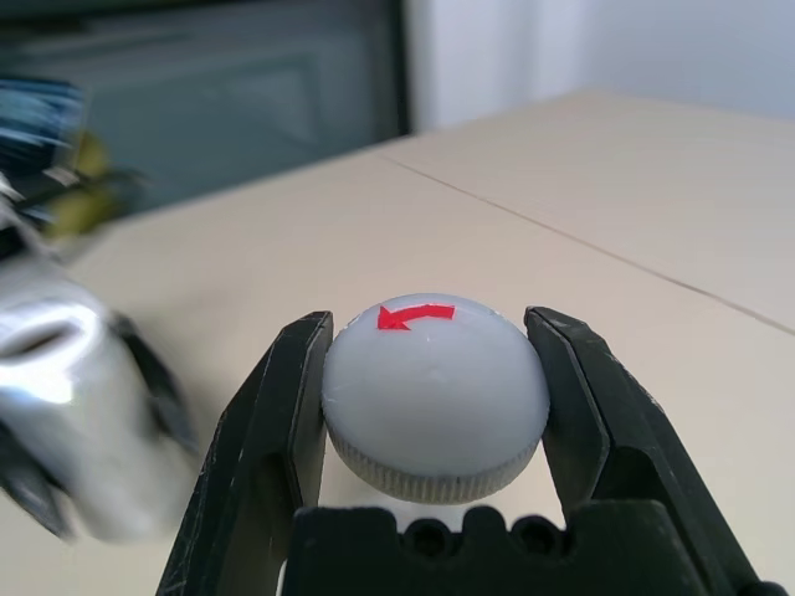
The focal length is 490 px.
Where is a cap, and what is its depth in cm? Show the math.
Pixel: (435, 390)
Edges: (322, 398), (548, 398)
Apparent span = 548 − 322 = 226 px
Real span ≈ 4.9 cm
Distance = focal length × real span ÷ apparent span = 490 × 4.9 ÷ 226 = 10.6 cm
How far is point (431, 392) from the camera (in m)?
0.102
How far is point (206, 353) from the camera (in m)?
0.436
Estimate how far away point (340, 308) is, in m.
0.466
